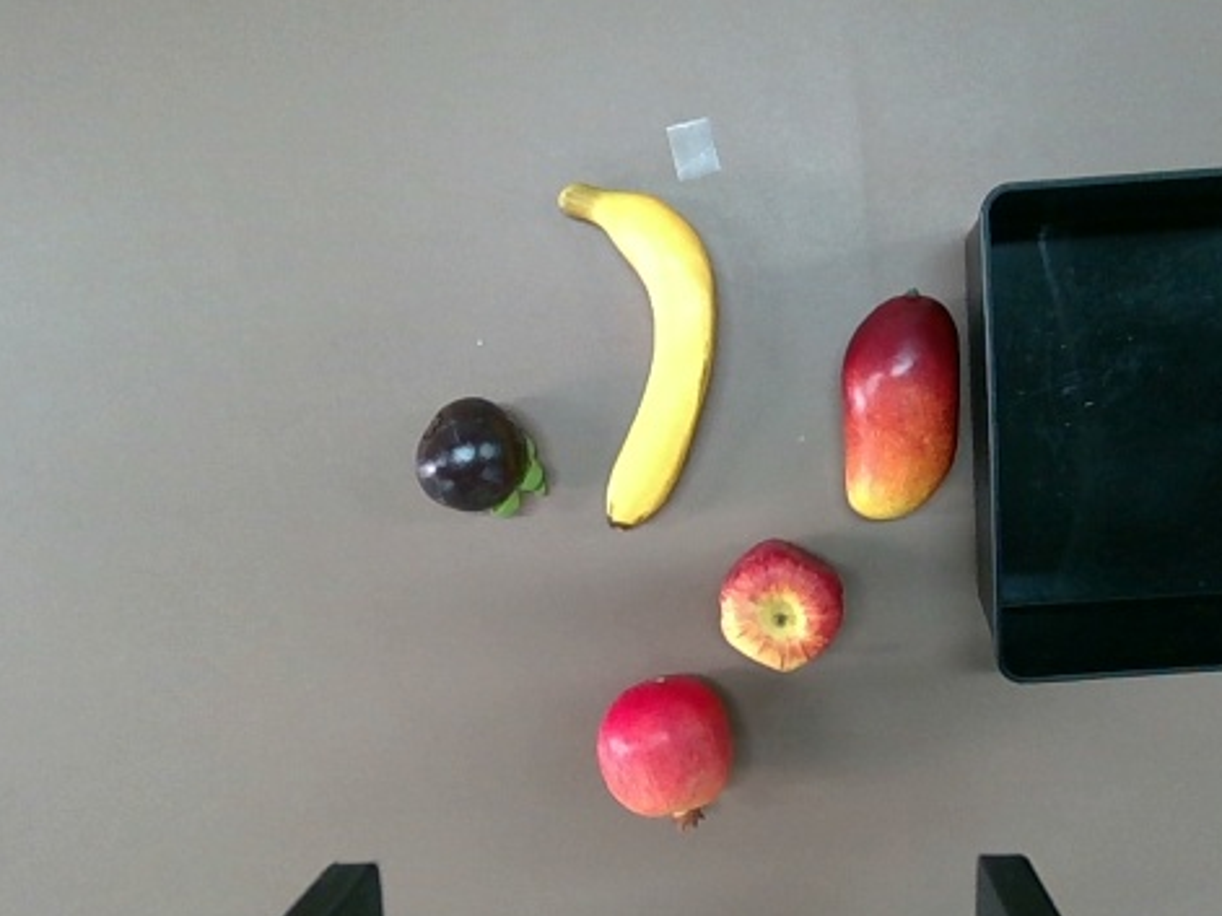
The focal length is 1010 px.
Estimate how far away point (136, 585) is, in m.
0.61
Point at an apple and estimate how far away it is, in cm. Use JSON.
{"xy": [782, 605], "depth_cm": 54.2}
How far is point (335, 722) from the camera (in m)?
0.62
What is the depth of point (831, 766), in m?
0.62
